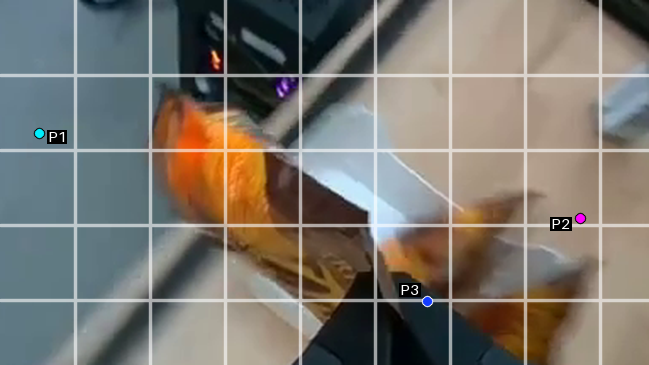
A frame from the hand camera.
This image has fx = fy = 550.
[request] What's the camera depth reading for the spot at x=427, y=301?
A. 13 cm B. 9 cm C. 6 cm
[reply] B. 9 cm
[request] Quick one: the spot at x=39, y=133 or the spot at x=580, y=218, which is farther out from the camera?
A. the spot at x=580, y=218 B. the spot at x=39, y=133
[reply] B. the spot at x=39, y=133
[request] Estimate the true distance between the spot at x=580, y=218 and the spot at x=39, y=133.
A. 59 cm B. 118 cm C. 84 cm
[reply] B. 118 cm
